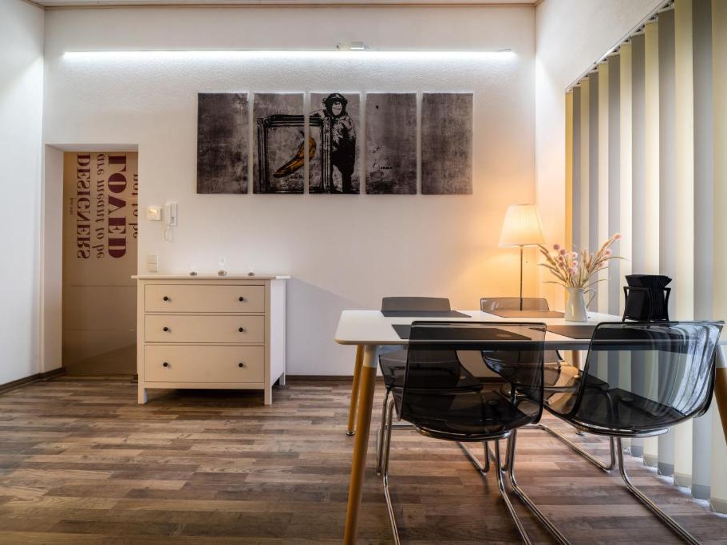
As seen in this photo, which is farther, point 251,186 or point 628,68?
point 251,186

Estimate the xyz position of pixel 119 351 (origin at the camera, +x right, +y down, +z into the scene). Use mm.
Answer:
(-2493, 806, 4017)

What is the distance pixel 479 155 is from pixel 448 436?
9.55 feet

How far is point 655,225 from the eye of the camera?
212cm

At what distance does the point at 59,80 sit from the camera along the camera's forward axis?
368cm

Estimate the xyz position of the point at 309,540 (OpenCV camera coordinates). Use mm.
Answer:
(-206, 1011, 1494)

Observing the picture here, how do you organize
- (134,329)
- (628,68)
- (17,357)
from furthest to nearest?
(134,329)
(17,357)
(628,68)

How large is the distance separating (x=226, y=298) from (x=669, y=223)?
2.81 metres

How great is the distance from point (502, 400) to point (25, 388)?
3.98 m

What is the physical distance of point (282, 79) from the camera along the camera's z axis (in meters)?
3.66

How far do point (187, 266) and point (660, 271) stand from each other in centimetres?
352

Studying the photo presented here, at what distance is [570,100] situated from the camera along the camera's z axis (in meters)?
3.02

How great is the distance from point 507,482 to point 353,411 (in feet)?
3.09

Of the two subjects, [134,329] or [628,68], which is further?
[134,329]

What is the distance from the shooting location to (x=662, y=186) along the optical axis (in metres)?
2.05

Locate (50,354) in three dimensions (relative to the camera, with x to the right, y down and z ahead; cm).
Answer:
(-296, 78, 372)

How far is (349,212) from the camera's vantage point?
12.0 ft

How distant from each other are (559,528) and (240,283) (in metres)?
2.42

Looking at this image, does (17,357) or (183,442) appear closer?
(183,442)

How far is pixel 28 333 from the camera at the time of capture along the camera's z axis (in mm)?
3548

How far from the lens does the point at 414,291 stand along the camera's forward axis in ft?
12.0

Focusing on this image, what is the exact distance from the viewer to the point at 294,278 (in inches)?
145

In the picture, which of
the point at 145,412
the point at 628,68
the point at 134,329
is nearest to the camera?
the point at 628,68
